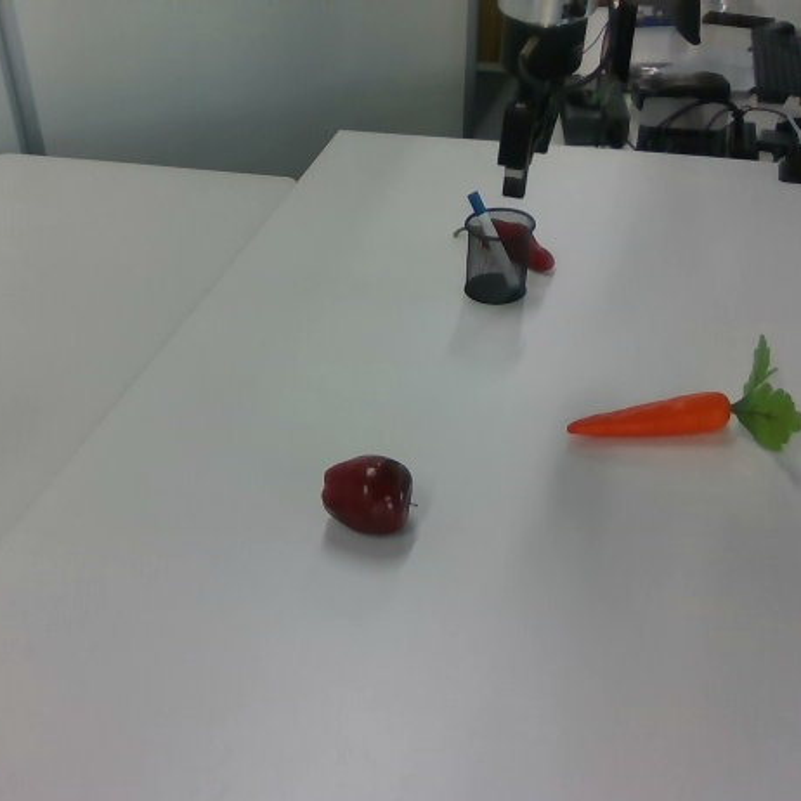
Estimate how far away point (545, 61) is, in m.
0.95
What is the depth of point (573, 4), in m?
0.91
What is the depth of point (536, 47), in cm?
94.2
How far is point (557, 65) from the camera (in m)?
0.95
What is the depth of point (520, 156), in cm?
97.6
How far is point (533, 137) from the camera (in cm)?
99.2
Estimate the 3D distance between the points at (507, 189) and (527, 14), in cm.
16.7
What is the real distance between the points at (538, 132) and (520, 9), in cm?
11.7
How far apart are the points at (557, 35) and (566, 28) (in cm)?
1.5
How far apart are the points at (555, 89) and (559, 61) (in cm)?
5.8
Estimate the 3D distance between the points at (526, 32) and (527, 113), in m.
0.07
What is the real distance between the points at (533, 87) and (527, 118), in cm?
3.5
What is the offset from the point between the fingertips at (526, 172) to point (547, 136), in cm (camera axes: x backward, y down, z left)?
-1.2, -4.0, -2.4
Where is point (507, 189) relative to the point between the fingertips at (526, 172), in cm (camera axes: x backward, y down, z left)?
4.3, 2.7, 2.8
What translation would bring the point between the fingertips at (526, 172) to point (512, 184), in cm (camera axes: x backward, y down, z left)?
4.9, 2.3, 2.5
